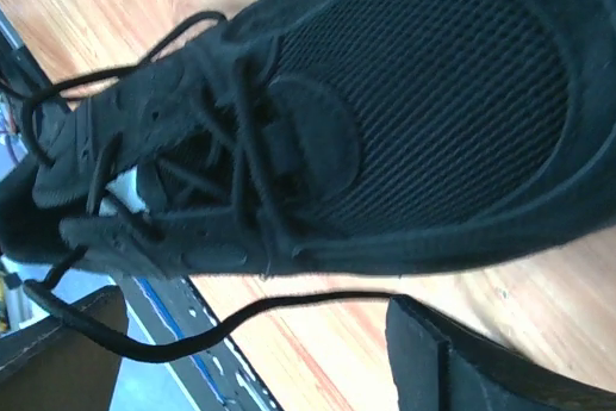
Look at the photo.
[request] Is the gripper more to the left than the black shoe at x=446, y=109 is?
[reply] Yep
